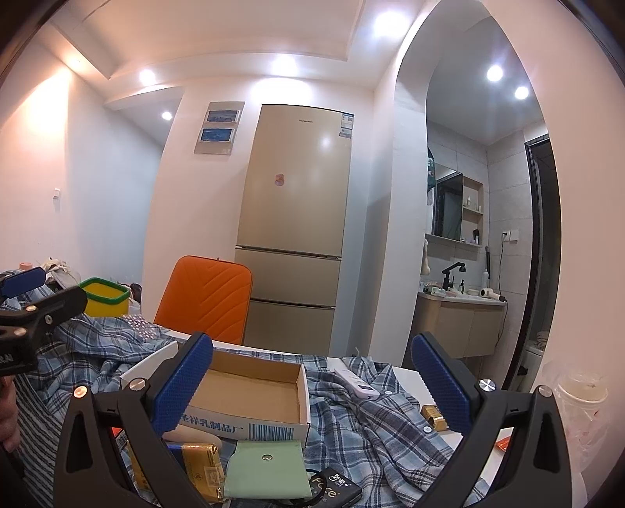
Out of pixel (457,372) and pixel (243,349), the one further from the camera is pixel (243,349).
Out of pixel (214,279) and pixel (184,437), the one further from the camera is pixel (214,279).
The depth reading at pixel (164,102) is 1765 millimeters.
